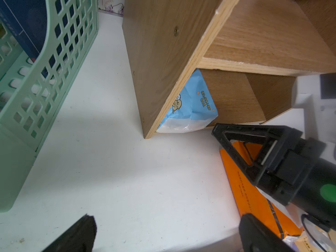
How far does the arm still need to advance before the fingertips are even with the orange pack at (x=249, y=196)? 12.7cm
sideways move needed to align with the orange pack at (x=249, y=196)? right by 13.7cm
